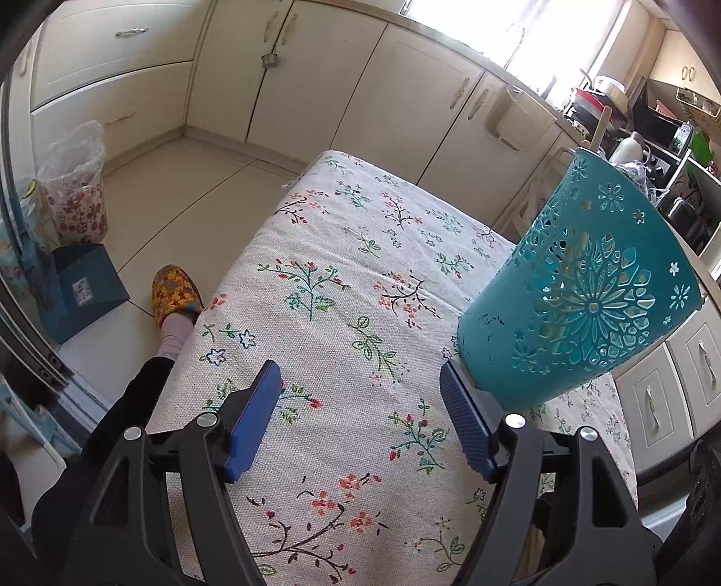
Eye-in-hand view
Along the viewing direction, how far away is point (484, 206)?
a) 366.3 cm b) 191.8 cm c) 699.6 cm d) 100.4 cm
d)

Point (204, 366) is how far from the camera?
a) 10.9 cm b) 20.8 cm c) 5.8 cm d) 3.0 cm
a)

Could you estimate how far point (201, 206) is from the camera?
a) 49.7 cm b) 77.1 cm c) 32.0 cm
b)

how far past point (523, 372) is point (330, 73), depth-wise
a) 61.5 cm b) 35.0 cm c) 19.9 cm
a)

